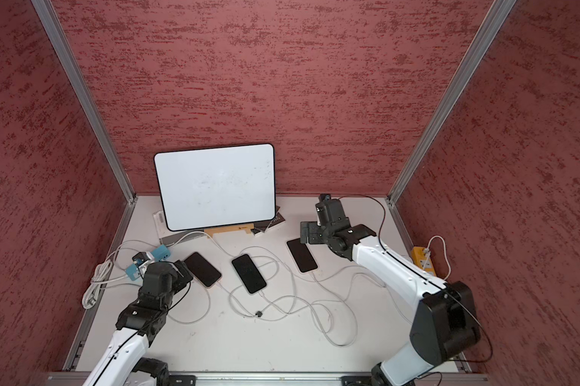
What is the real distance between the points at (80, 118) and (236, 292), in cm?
77.9
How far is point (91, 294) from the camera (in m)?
0.929
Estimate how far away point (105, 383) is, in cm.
46.2
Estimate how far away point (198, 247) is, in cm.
105.1
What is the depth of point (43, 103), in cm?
74.9
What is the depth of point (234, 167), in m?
0.951
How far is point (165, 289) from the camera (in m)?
0.632
